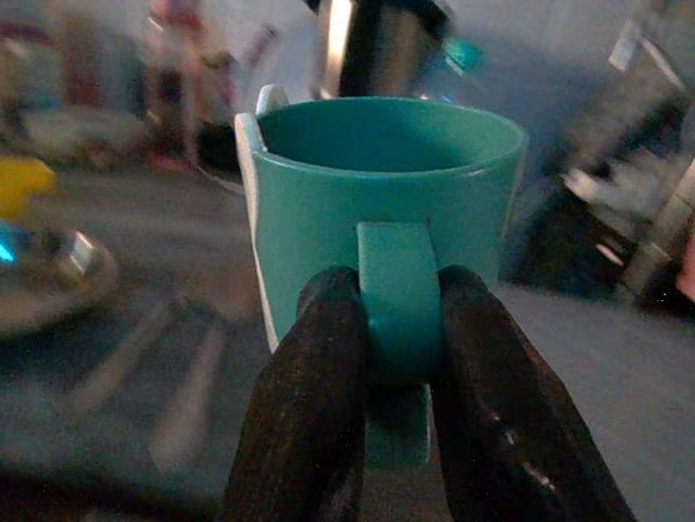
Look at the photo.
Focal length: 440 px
**Estimate the camera's range to the teal mug near (x=380, y=195).**
Around 3.4 inches.

**Depth to the point at (x=422, y=238), please.**
3.4 inches or so.

**Report the depth value at the point at (x=166, y=492).**
Somewhere near 8.0 inches.

**Where along the depth axis is the point at (x=98, y=447), counting from the camera?**
Roughly 8.2 inches from the viewpoint.

**How far is the point at (x=630, y=48) from where the picture was taken?**
It's about 24.8 inches away.

